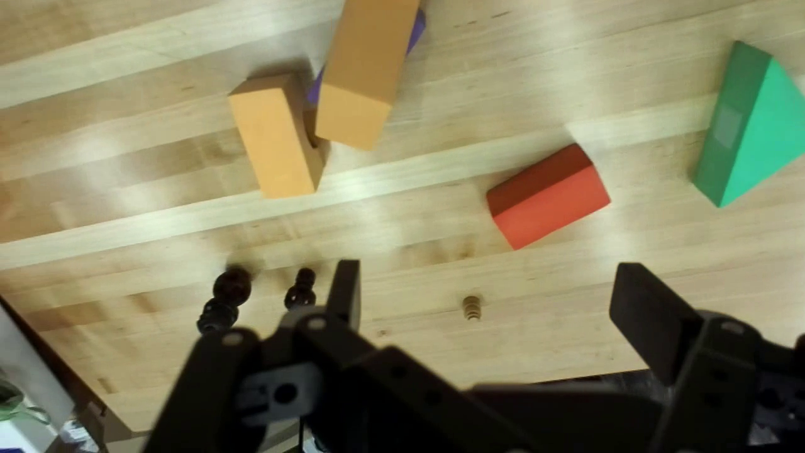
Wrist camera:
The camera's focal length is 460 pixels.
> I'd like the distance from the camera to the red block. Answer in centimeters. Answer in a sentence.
I'd estimate 31.7cm.
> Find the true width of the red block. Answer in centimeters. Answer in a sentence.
I'd estimate 5.1cm.
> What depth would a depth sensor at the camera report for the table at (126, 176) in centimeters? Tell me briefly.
Approximately 36.4cm.
